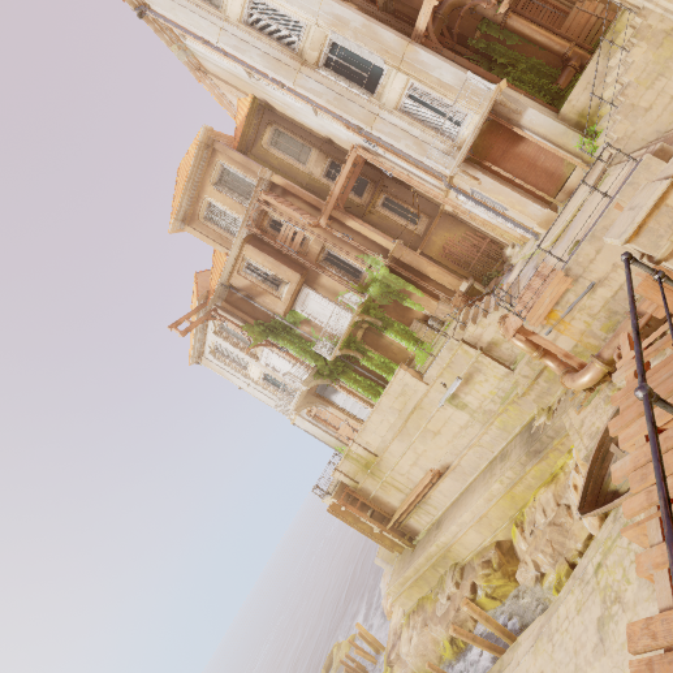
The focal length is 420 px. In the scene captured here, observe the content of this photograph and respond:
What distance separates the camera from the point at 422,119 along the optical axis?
17.1 meters

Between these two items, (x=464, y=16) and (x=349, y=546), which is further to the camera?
(x=349, y=546)

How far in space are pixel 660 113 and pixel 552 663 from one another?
16819 millimetres

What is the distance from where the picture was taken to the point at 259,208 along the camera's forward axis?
2408 centimetres

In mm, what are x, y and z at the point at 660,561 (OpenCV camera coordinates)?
(2252, 1566, 2709)

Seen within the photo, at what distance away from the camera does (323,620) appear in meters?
52.6

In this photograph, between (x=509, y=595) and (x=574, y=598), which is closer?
(x=574, y=598)

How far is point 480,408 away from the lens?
1749 centimetres

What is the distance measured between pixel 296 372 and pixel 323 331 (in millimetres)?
3313

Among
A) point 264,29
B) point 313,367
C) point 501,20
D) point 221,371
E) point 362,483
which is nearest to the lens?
point 501,20

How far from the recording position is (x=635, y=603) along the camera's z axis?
30.0ft

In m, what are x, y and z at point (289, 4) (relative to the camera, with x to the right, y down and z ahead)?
(-1.83, -13.36, 17.17)

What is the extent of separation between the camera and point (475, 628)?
56.3ft

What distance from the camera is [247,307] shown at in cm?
2631

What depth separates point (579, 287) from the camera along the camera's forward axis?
11.5 m

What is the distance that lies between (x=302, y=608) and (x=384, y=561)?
59558 millimetres

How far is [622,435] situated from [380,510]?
2004 centimetres

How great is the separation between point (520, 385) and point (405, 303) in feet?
27.8

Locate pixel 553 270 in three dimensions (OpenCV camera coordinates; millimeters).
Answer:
(6732, -2046, 12433)

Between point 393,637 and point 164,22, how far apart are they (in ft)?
107

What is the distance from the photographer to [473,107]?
49.0 ft

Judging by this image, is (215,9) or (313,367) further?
(313,367)

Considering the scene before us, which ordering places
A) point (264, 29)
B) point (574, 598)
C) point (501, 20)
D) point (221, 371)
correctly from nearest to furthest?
point (574, 598)
point (501, 20)
point (264, 29)
point (221, 371)
